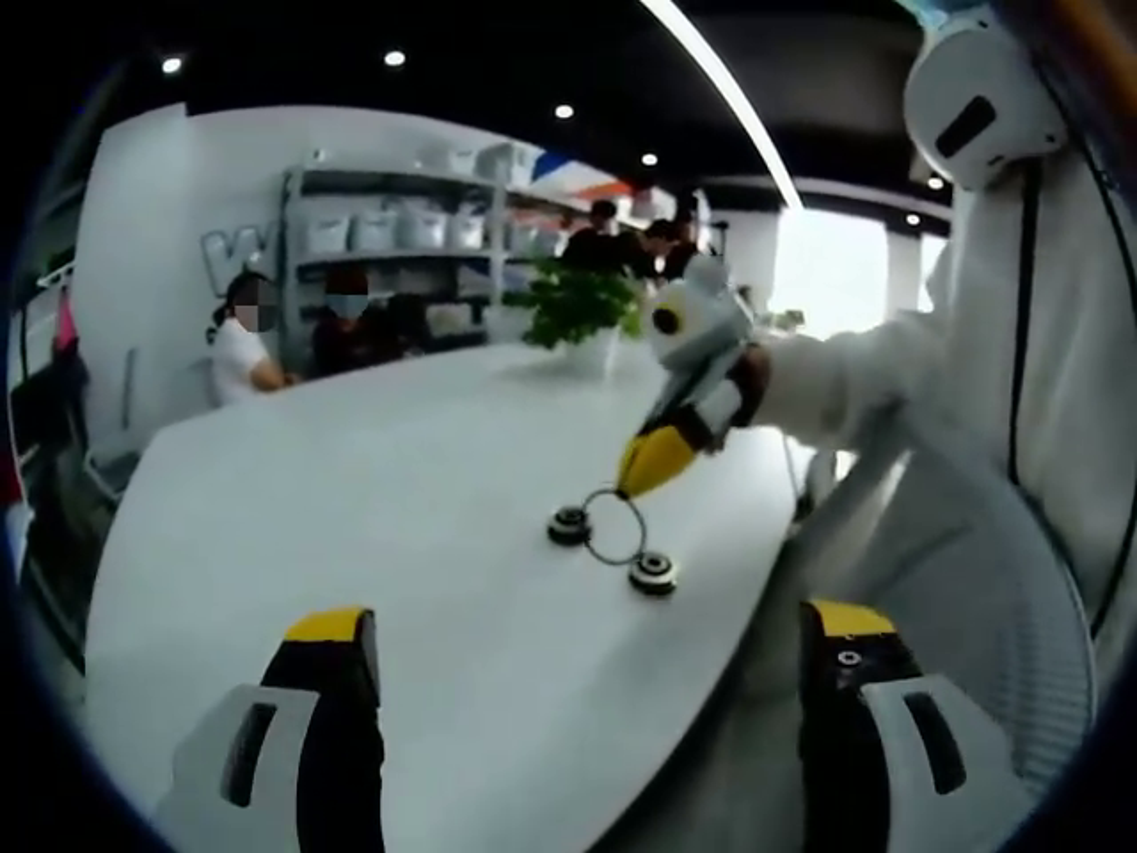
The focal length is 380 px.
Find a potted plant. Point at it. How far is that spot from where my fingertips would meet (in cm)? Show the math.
Where the fingertips would meet: pixel (591, 611), depth ≈ 11.6 cm
Potted plant: pixel (581, 310), depth ≈ 87.7 cm
Ahead = object depth − fingertip depth = 87.7 − 11.6 = 76.1 cm
Right of the fingertips ≈ 0.0 cm
Down from the fingertips ≈ -35.8 cm
Distance = √(ahead² + right² + down²) = √(76.1² + 0.0² + (-35.8)²) = 84.1 cm
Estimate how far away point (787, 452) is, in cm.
56.3
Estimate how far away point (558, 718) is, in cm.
18.2
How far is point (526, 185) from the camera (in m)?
2.50
